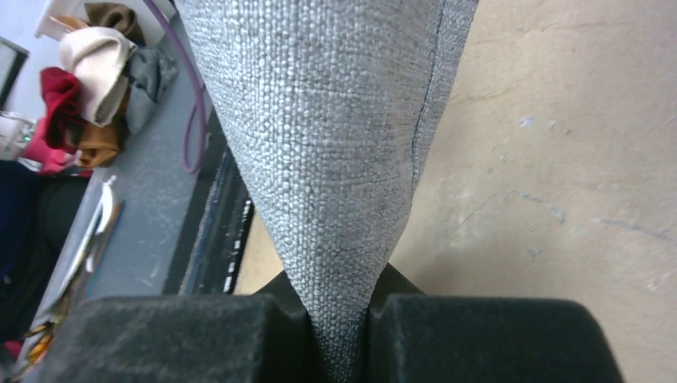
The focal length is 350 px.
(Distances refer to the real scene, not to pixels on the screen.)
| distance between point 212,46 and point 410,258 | 16.7 centimetres. |
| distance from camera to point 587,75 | 17.2 centimetres. |
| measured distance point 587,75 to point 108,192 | 62.4 centimetres. |
